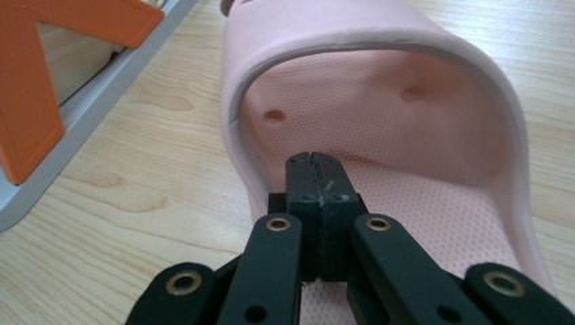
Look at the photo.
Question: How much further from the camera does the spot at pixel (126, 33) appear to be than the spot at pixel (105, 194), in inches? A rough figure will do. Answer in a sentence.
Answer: The depth of the spot at pixel (126, 33) exceeds that of the spot at pixel (105, 194) by 1 in.

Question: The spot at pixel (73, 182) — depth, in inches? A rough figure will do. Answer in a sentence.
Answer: The scene depth at the spot at pixel (73, 182) is 7 in.

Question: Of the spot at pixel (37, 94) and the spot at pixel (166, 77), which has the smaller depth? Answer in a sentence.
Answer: Between the spot at pixel (166, 77) and the spot at pixel (37, 94), the nearer to the camera turns out to be the spot at pixel (37, 94).

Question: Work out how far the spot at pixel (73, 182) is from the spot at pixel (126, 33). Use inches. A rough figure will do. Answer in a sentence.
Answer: The estimated distance from the spot at pixel (126, 33) to the spot at pixel (73, 182) is 4 in.

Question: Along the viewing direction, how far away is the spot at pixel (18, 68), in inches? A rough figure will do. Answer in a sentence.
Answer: In this image, the depth of the spot at pixel (18, 68) is roughly 6 in.

